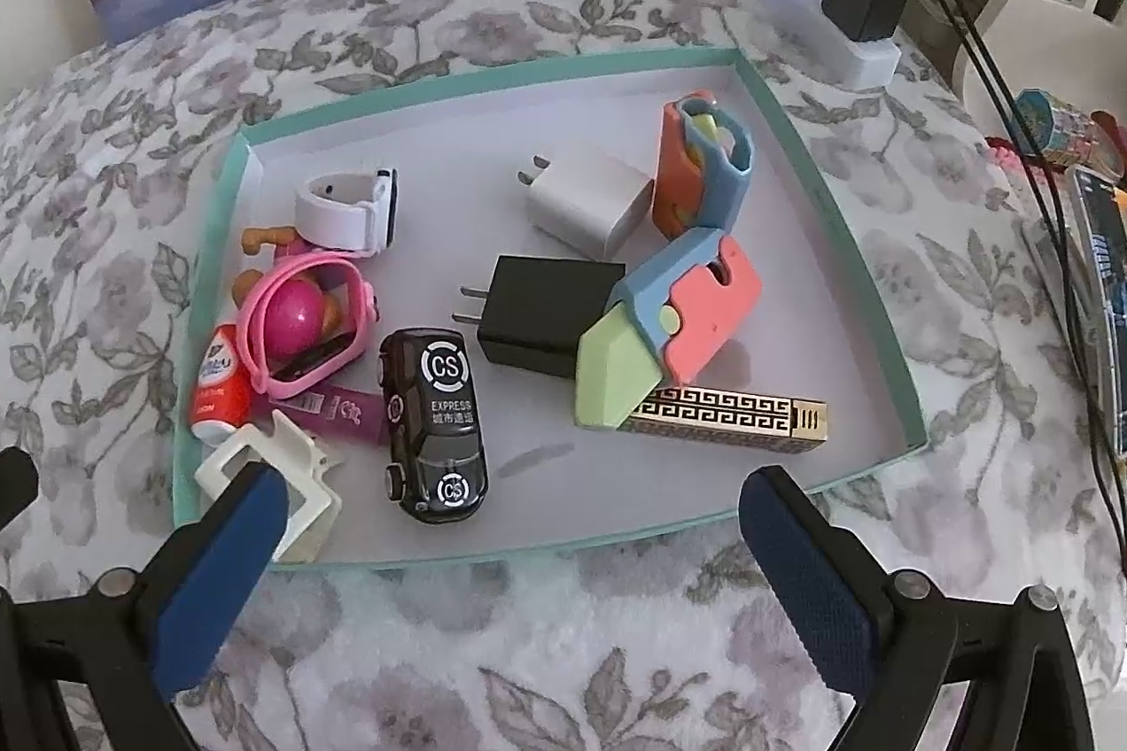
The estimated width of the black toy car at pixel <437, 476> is 3.2 centimetres.
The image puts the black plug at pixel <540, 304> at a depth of 20.3 centimetres.
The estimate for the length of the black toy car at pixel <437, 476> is 6.9 centimetres.
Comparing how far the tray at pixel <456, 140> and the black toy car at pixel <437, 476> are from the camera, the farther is the tray.
